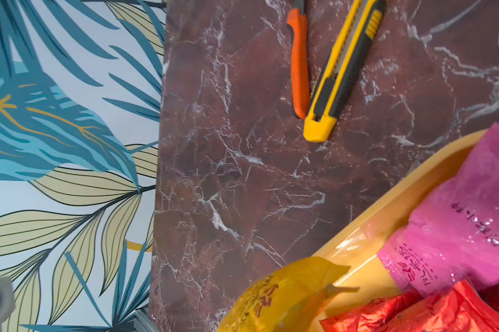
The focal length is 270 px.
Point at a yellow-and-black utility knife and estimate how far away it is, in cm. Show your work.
Position in the image: (340, 75)
Endpoints: (332, 47), (364, 61)
Apparent span = sqrt((364 - 332)^2 + (61 - 47)^2) = 35 px
Real span: about 3.2 cm
Depth = focal length * real span / apparent span = 270 * 3.2 / 35 = 24.7 cm
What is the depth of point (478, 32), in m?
0.19
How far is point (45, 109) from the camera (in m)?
0.47
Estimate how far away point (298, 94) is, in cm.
27.7
